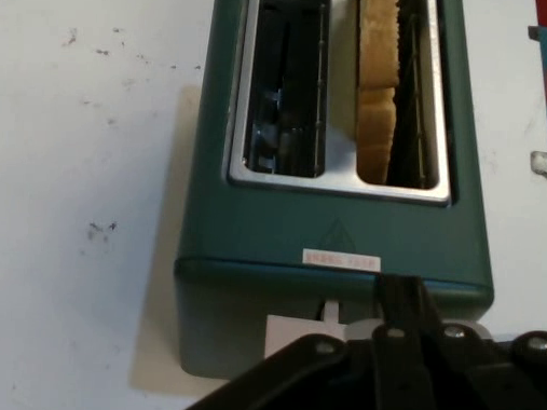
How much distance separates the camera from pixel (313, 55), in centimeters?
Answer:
37.7 centimetres
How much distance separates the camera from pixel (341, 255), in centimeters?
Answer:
24.8 centimetres
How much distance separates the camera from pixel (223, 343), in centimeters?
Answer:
31.2 centimetres
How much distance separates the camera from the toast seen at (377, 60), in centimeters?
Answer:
24.9 centimetres
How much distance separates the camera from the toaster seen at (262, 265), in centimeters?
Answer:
24.6 centimetres
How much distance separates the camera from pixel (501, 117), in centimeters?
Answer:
48.7 centimetres
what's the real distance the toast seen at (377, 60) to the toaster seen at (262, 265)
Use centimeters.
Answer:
9.0 centimetres
